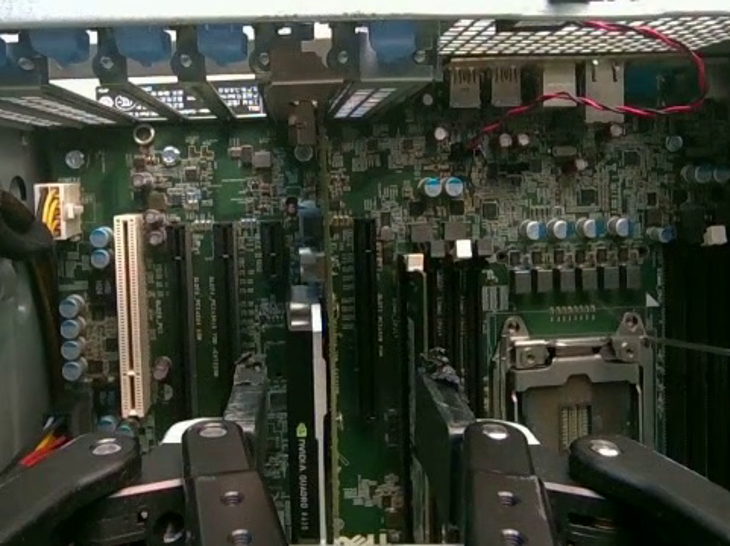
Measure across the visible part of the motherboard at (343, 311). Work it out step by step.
Actual size: about 27.2 cm
Edges: (63, 340), (664, 278)
Apparent size = sqrt((664 - 63)^2 + (340 - 278)^2) = 604 px
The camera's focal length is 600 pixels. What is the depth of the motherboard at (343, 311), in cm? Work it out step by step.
Depth = focal length * actual size / apparent size = 600 * 27.2 / 604 = 27.0 cm
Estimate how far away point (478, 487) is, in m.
0.086
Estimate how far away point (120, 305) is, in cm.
25.0
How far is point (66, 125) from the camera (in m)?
0.247
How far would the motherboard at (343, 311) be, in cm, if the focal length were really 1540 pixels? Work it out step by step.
Depth = focal length * actual size / apparent size = 1540 * 27.2 / 604 = 69.4 cm
